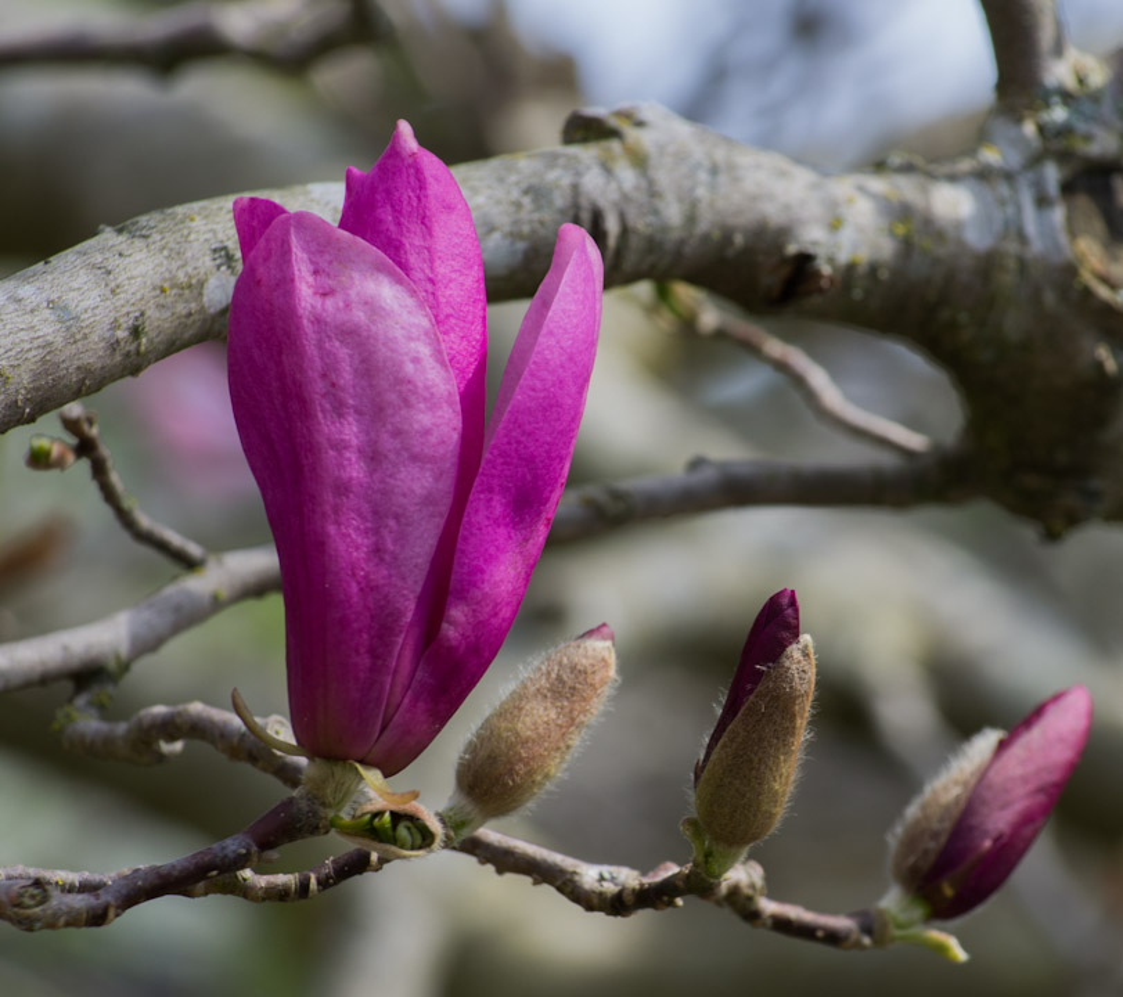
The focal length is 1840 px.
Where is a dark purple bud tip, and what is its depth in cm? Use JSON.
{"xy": [1007, 805], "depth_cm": 31.0}
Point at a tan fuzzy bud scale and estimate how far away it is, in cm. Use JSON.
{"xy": [758, 755], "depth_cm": 26.4}
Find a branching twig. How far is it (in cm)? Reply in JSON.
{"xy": [668, 889], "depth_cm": 28.1}
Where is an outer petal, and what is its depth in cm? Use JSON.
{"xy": [341, 459], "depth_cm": 24.3}
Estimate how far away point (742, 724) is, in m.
0.264
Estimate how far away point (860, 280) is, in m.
0.376
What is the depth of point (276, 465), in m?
0.248
